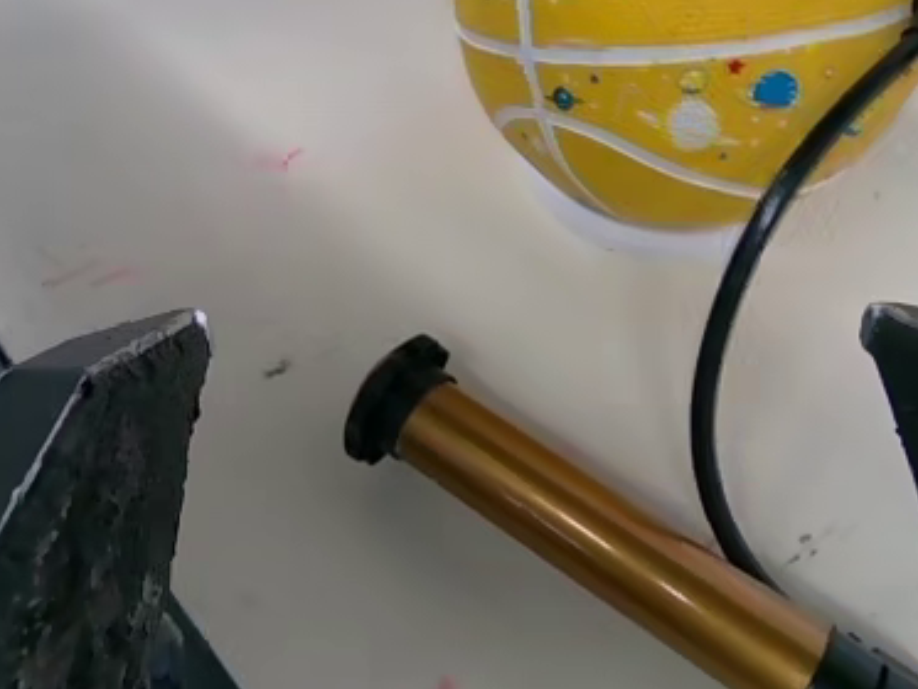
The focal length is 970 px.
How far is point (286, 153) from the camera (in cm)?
41.5
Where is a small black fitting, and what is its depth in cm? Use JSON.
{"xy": [409, 372], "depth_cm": 30.1}
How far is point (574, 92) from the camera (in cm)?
31.2
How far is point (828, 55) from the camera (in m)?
0.29
